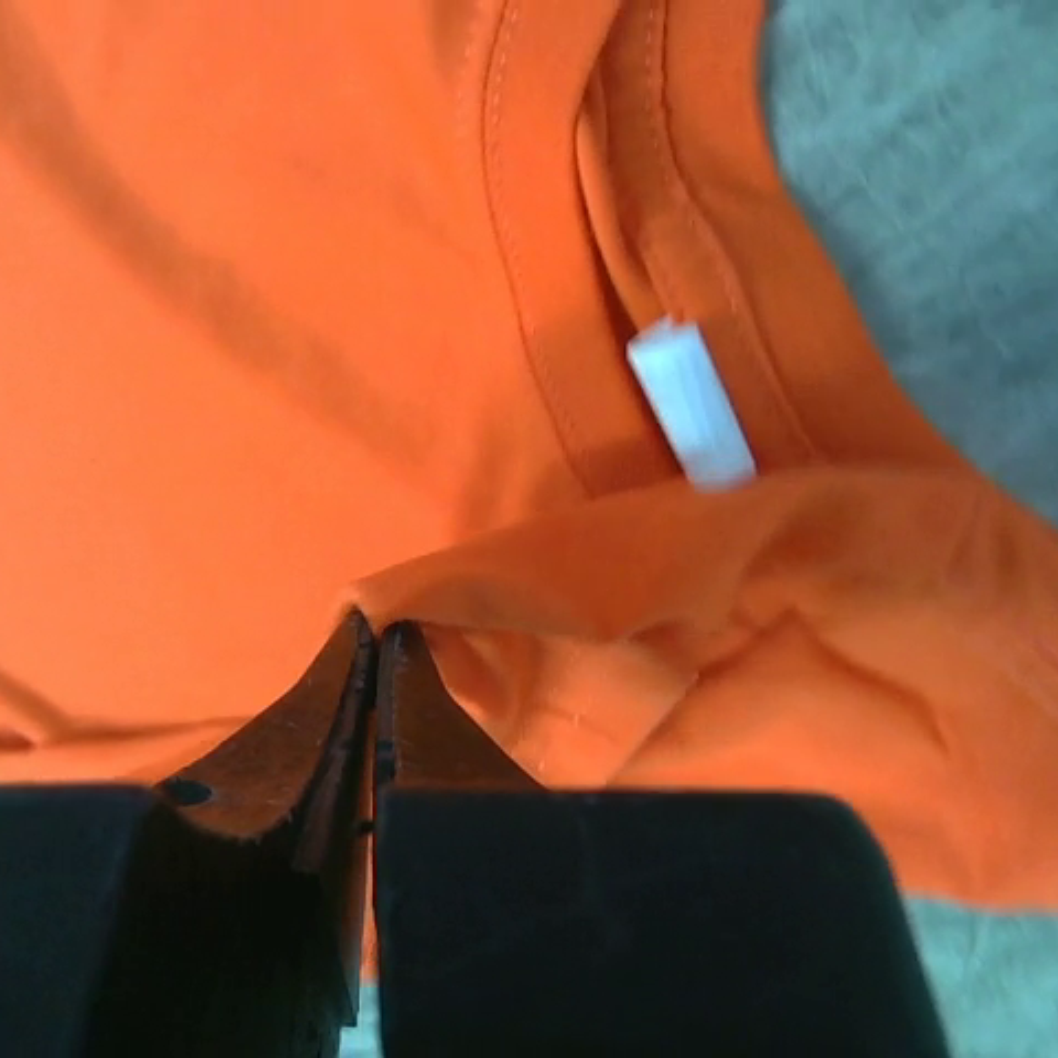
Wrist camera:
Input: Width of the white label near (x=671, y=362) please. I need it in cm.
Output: 1.2
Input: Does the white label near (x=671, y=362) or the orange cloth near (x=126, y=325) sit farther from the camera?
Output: orange cloth
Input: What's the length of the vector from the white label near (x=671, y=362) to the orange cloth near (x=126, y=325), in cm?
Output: 14.5
